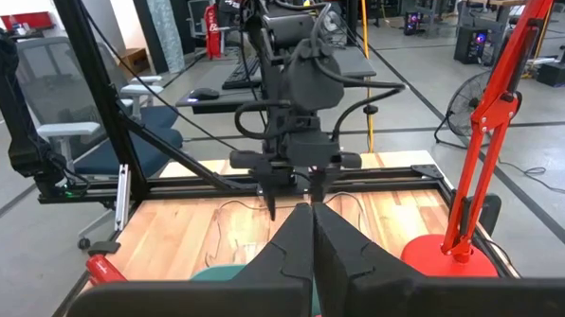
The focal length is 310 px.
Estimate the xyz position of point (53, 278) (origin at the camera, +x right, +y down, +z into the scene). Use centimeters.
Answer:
(-127.9, 67.3, 168.2)

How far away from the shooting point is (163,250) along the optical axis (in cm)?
62.6

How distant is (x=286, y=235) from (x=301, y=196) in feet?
2.212

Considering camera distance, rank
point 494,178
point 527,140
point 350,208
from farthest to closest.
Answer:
point 527,140 → point 494,178 → point 350,208

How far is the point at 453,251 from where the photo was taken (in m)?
0.487

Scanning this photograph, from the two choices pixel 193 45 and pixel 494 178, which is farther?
pixel 193 45

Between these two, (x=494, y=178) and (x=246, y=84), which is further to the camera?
(x=494, y=178)

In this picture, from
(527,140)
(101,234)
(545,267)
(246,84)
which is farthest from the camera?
(527,140)

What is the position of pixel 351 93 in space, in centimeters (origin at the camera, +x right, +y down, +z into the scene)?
(88.8, -84.4, 397.1)

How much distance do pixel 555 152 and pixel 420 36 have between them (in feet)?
15.399

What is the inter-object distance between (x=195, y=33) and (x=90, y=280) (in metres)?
6.208

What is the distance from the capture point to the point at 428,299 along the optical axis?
3.7cm

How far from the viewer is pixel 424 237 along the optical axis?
563 mm

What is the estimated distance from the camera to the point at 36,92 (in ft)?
4.871

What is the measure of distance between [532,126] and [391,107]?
1316 mm

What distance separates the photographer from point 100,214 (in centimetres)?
215.6

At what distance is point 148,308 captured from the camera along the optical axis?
0.113 feet

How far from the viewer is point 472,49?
4733mm

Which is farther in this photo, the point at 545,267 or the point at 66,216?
the point at 66,216

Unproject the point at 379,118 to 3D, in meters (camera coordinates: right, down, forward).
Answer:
(1.051, -0.429, 3.315)

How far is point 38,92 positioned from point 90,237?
3.076ft

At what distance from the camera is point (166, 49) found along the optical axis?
540.5cm

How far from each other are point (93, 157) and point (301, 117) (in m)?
1.617
